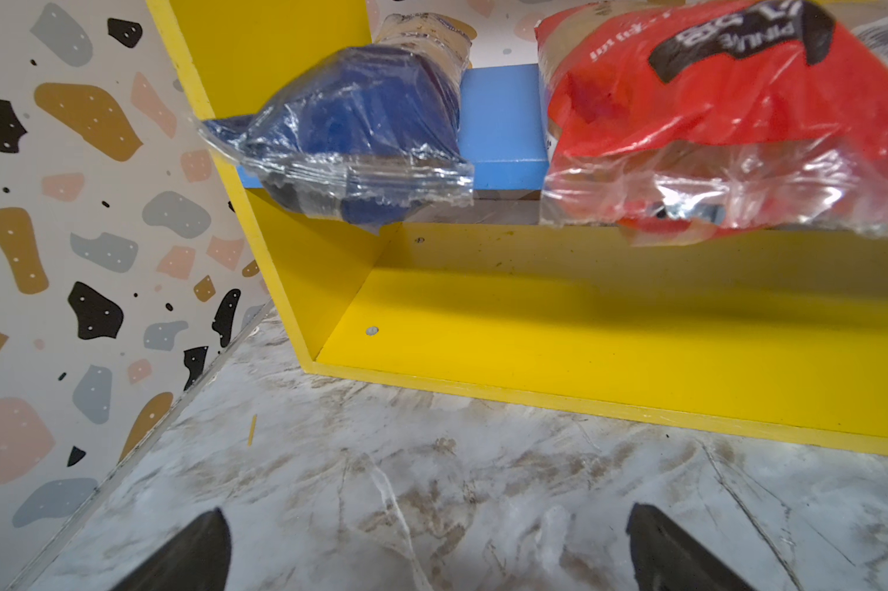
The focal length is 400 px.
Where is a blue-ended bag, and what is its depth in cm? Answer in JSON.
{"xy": [348, 146], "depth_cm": 11.9}
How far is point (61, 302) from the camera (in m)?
0.27
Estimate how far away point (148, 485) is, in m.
0.23
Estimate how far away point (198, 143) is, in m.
0.36
